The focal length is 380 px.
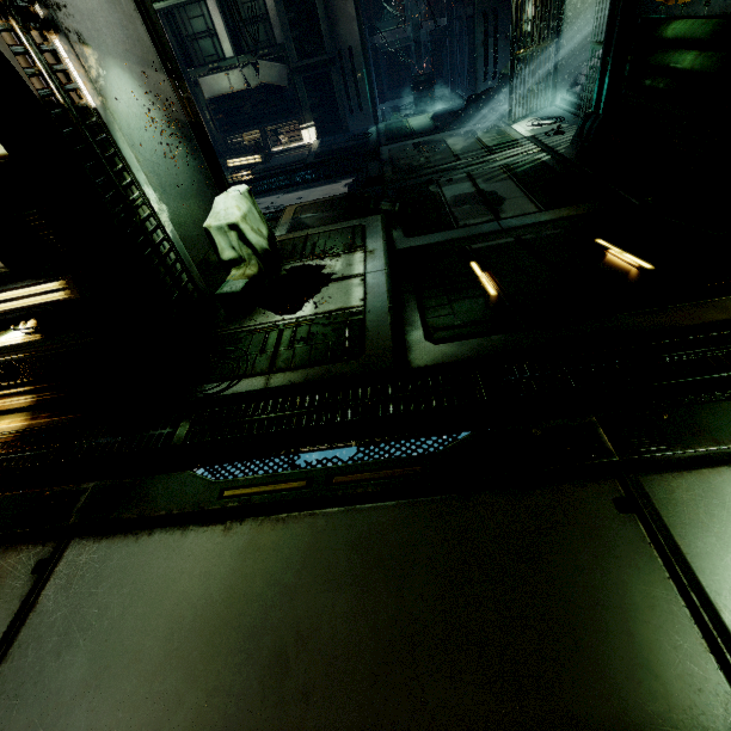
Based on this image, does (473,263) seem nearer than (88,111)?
No

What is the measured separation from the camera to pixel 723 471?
205cm

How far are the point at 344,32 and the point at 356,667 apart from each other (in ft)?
53.6

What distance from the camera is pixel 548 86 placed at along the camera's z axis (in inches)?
414

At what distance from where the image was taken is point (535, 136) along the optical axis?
923 centimetres

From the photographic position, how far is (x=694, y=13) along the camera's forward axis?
5454 mm

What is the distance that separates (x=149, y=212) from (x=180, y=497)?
9.46 ft

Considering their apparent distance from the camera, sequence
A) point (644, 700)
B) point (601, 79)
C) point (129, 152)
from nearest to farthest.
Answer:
point (644, 700) < point (129, 152) < point (601, 79)

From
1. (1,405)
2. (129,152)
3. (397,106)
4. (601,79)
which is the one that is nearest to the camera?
(129,152)

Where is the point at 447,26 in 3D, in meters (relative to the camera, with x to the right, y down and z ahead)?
(3.06, -12.63, 14.34)

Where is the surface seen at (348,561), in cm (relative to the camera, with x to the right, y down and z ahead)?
(-10, 110, 212)

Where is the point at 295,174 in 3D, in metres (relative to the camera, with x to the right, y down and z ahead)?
(-2.17, -5.94, 12.03)

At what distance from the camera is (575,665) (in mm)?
1603

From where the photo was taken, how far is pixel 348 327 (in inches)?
150

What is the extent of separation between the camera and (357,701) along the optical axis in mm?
1672

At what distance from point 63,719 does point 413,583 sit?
5.96ft

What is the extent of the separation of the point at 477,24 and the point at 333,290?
44.4ft

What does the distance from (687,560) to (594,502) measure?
44cm

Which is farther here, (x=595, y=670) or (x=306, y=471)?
(x=306, y=471)

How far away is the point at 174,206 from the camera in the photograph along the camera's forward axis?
434 centimetres

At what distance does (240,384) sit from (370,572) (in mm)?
2083

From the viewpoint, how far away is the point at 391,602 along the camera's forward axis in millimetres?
1931

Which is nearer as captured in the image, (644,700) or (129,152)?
(644,700)
